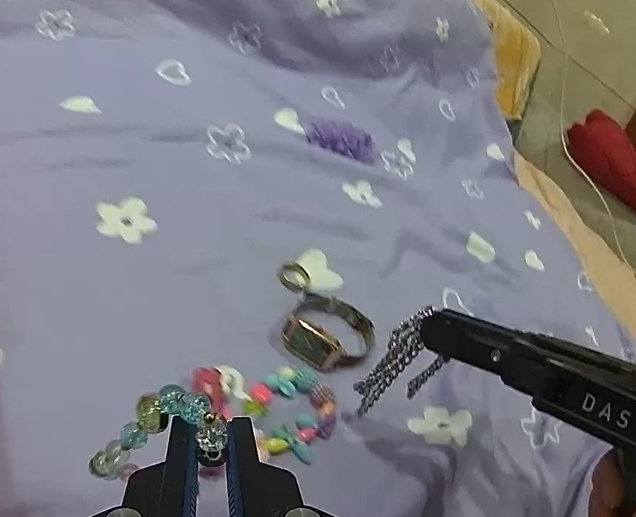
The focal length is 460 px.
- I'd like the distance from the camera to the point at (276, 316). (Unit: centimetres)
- I'd estimate 30.1 cm.
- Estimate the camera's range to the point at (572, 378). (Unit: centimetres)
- Its depth is about 15.1 cm.
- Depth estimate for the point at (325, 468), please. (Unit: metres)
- About 0.221 m.
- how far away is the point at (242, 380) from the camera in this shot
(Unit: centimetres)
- That's 25.1 cm.
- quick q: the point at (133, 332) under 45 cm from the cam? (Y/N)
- Y
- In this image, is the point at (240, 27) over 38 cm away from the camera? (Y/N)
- Y
